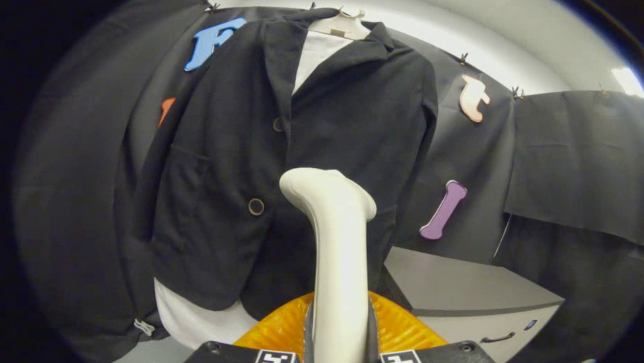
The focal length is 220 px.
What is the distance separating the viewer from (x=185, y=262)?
0.261 m

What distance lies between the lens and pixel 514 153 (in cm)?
78.9

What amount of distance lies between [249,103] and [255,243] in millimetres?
226

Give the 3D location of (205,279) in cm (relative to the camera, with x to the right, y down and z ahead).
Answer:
(-17.2, 15.2, 25.7)

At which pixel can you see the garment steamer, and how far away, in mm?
(337, 277), 106 mm

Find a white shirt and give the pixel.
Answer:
[314,55]

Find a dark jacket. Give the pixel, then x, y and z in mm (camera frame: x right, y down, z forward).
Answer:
[241, 159], at (-108, -36, 286)

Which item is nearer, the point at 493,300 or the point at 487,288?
the point at 493,300

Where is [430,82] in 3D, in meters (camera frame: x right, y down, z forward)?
(0.205, -0.231, 0.362)

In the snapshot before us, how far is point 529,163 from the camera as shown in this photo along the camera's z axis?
26.87 inches

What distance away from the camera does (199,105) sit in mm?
287

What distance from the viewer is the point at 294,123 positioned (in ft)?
0.980

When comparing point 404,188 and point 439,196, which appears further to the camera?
point 439,196

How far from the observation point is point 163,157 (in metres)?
0.292

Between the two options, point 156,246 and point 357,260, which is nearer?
point 357,260

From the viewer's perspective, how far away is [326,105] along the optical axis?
30.5 centimetres

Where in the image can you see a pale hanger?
(342, 23)

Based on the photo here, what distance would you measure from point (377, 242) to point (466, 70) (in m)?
1.130

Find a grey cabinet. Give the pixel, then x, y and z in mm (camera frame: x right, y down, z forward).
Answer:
[477, 298], at (242, 205, 239)

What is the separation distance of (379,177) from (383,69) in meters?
0.219

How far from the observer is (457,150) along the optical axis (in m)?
0.825

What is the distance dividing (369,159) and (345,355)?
278mm
